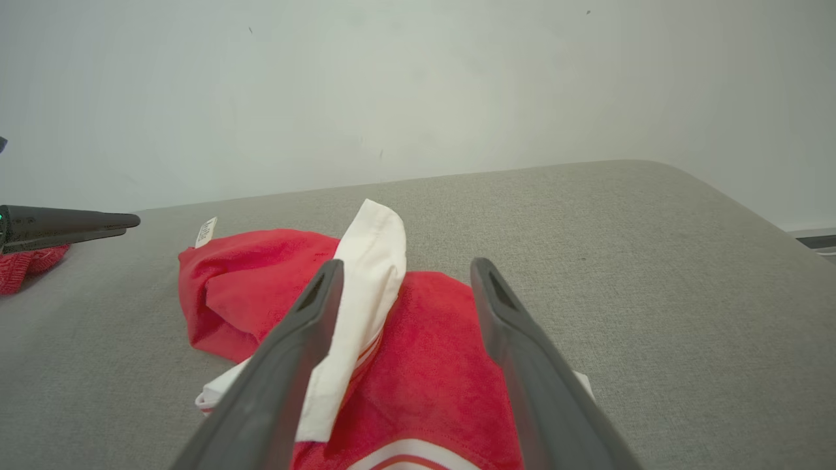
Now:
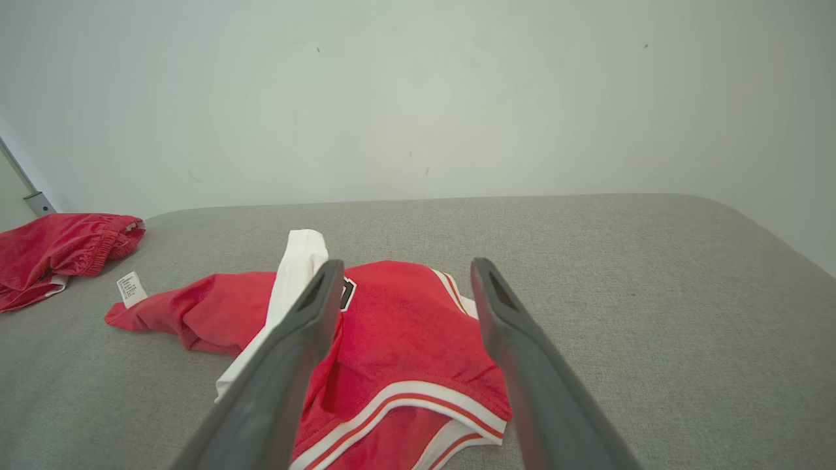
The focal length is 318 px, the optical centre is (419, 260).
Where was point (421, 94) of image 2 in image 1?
[364, 72]
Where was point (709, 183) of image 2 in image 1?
[658, 149]
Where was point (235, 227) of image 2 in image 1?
[170, 226]
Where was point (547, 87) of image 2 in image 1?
[493, 59]
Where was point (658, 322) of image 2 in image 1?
[609, 284]
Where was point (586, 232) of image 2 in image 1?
[538, 202]
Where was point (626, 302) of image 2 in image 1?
[576, 267]
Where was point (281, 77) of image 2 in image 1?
[212, 62]
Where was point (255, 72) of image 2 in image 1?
[183, 58]
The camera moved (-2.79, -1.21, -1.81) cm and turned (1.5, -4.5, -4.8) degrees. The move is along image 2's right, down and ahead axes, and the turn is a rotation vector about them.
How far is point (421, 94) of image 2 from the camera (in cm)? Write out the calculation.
Same point in image 1: (364, 72)
Lens distortion: small
Without the rotation = (364, 72) rotated by (-1.5, 4.5, 4.8) degrees = (405, 82)
Parallax in x = 405 − 421 = -16 px
Pixels from centre = 405 − 419 = -14 px
Depth = (focal length × move right − pixels from centre × move ahead) / parallax = (318 × (-2.79) − (-14) × (-1.81)) / (-16) = (-887.22 − 25.34) / (-16) = -912.56 / (-16) = 57.0 cm
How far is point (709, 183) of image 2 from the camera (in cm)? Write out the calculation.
Same point in image 1: (658, 149)
Lens distortion: too large to triangulate
Depth by eye ≈ 57.0 cm
